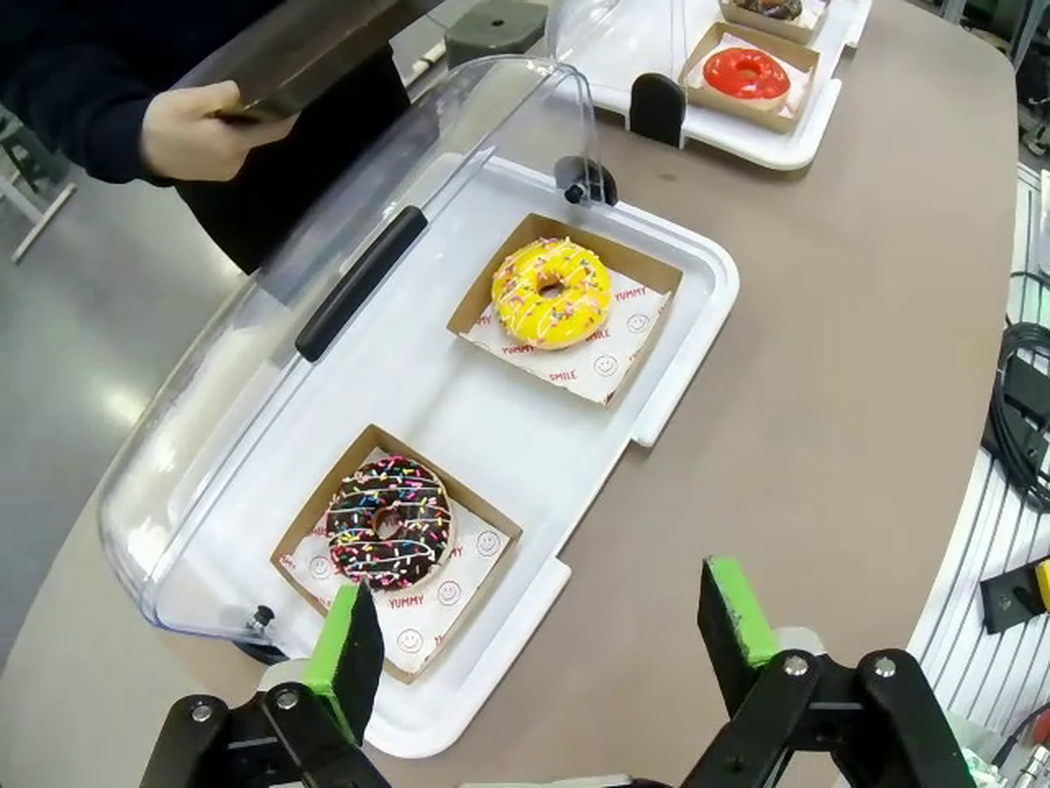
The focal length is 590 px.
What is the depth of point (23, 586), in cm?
144.0
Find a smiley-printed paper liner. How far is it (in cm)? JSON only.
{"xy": [417, 616], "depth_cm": 39.0}
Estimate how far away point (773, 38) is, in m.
0.552
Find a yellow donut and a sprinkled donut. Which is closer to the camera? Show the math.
Yellow donut: at (552, 320), depth ≈ 43.9 cm
Sprinkled donut: at (388, 521), depth ≈ 39.1 cm
Comparison: 39.1 < 43.9
Closer: sprinkled donut
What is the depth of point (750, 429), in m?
0.424
